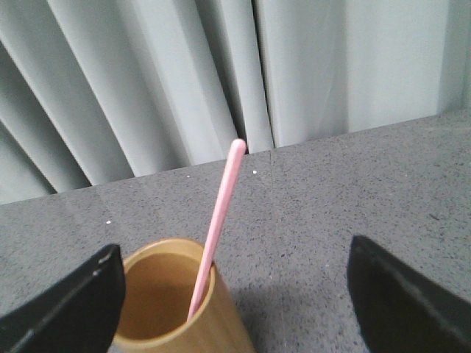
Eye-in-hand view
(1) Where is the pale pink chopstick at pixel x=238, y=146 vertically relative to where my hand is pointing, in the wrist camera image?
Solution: 1.4cm up
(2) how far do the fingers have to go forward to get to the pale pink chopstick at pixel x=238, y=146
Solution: 8.7cm
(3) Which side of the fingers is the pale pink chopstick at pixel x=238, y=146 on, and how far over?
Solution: 0.1cm to the left
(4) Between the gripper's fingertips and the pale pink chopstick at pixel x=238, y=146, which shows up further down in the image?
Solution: the gripper's fingertips
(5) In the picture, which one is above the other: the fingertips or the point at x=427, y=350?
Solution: the fingertips
